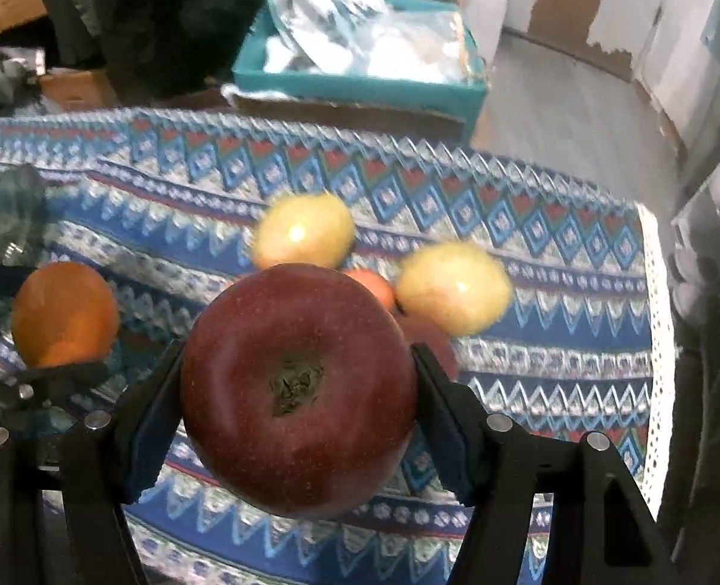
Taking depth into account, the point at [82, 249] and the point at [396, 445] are 315mm apart.
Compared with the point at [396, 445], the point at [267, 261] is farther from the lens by 154mm.
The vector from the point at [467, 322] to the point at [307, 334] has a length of 170mm.
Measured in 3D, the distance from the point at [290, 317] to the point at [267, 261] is 165mm.
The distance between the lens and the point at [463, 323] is 240mm.
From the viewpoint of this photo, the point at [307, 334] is 94mm away.
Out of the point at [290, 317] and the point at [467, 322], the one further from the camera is the point at [467, 322].
